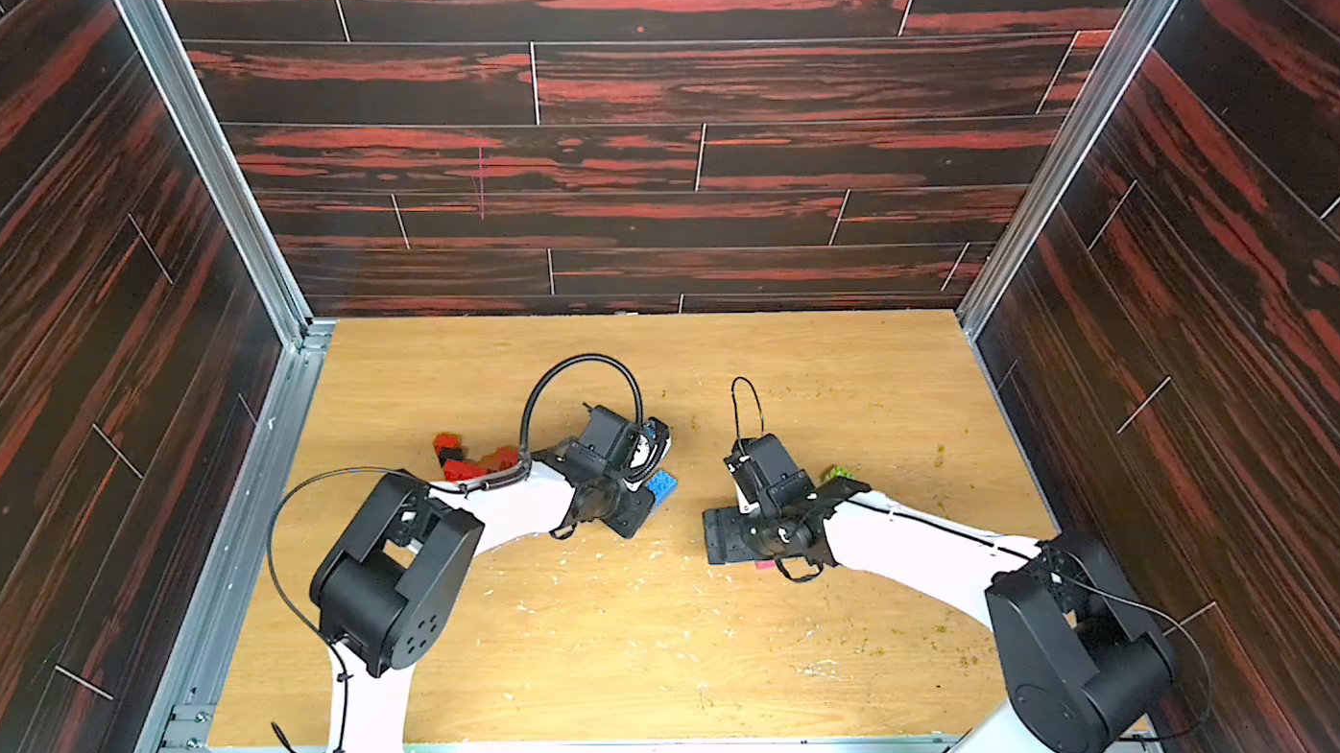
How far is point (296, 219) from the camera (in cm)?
108.5
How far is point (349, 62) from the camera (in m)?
0.884
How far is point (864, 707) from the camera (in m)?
0.837
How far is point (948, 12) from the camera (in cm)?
85.6
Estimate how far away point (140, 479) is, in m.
0.855
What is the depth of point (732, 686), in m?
0.853
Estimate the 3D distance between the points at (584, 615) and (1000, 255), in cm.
85.2
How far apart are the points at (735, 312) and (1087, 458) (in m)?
0.550
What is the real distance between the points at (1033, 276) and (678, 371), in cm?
56.7
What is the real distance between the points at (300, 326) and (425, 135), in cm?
46.1
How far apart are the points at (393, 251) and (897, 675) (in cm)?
94.0
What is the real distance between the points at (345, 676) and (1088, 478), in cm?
97.0
